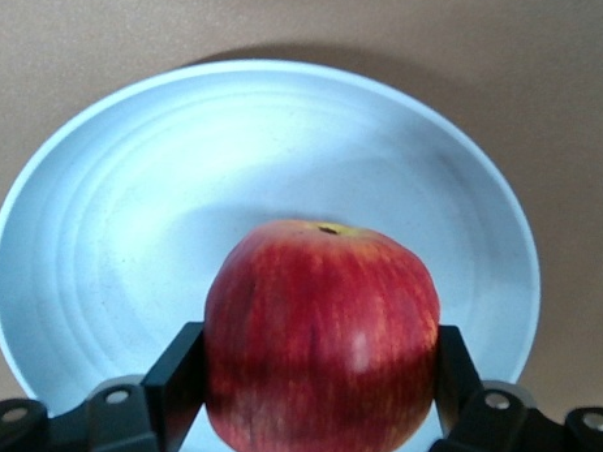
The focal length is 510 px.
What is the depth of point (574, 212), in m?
0.202
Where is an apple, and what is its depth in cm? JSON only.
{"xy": [321, 344], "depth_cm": 12.3}
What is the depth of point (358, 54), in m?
0.174
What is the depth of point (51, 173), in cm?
16.7
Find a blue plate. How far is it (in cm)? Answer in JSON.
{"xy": [126, 220], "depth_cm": 18.6}
